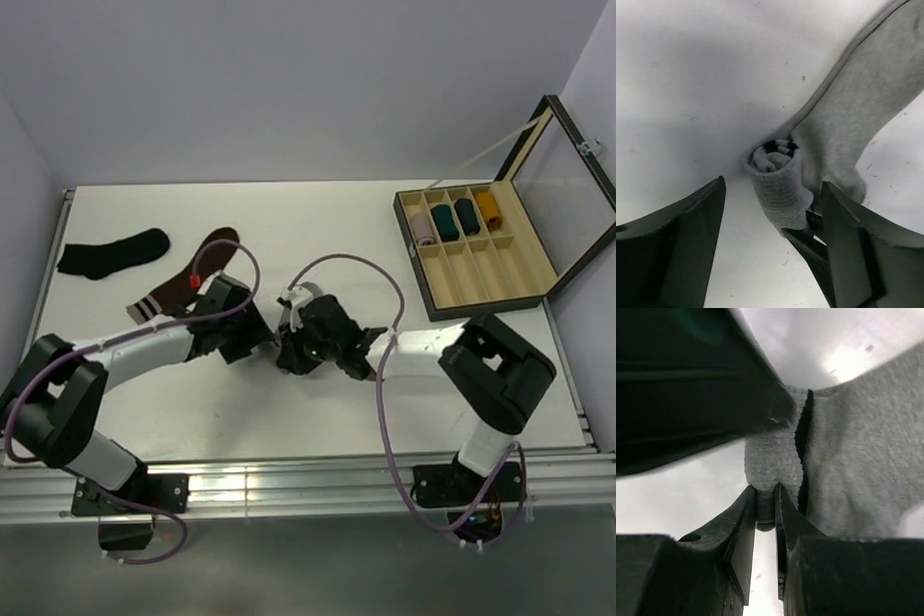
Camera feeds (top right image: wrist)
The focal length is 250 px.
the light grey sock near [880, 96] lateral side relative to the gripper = right
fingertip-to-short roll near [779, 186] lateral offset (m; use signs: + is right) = 0.003
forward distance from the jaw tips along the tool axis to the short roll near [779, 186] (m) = 0.006
